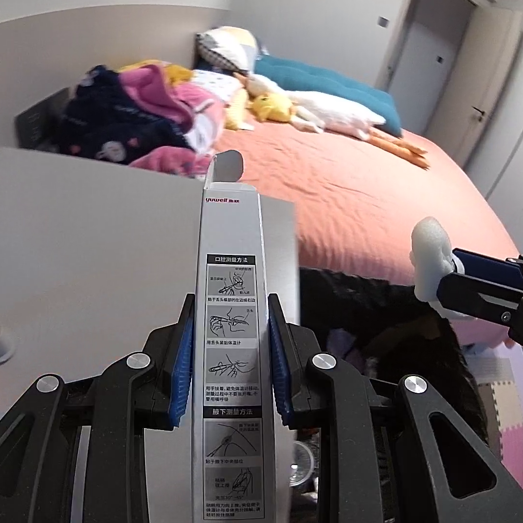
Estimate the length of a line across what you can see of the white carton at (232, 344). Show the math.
Physical span: about 2.4 cm
Opposite edges: (195, 345), (269, 344)
Span in the image = sqrt((269 - 195)^2 + (345 - 344)^2) = 74 px
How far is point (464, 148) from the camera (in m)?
1.971
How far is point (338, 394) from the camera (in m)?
0.064
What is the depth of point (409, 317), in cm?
46.3
